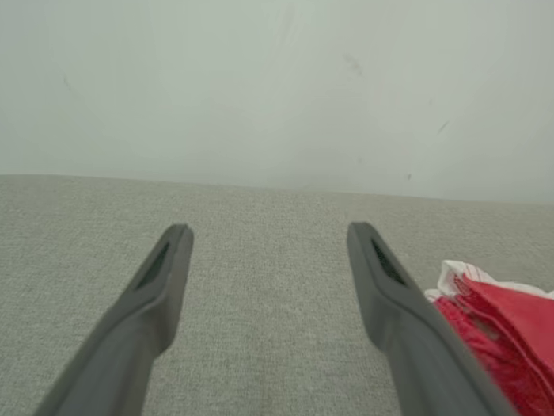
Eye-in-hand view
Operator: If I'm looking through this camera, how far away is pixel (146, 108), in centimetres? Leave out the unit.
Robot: 60.3
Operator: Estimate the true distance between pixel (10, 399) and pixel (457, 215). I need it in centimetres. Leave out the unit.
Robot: 37.4
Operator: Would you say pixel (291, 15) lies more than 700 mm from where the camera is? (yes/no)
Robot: No.
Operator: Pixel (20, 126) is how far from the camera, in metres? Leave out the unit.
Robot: 0.613
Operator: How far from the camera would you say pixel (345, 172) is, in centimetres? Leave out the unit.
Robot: 67.7
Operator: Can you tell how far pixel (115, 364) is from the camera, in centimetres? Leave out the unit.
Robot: 6.5
